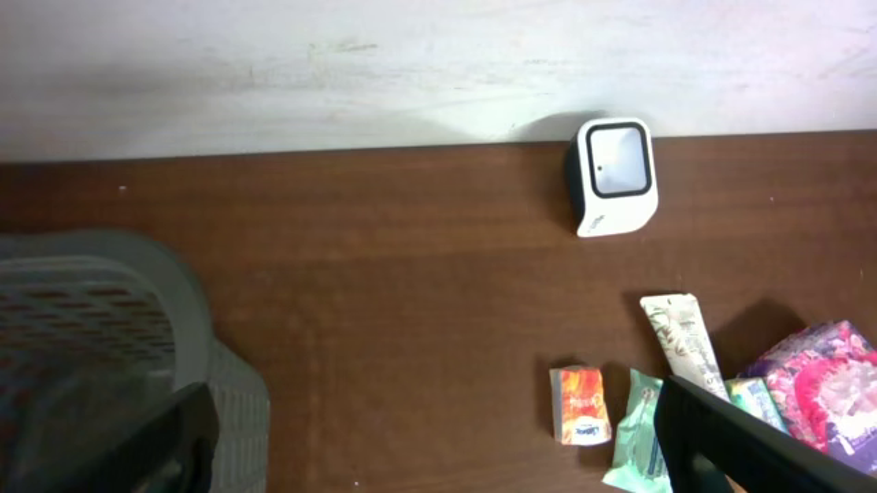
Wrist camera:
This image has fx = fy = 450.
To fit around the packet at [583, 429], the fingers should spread 5.4 cm.
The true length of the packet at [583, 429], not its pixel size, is 7.8 cm.
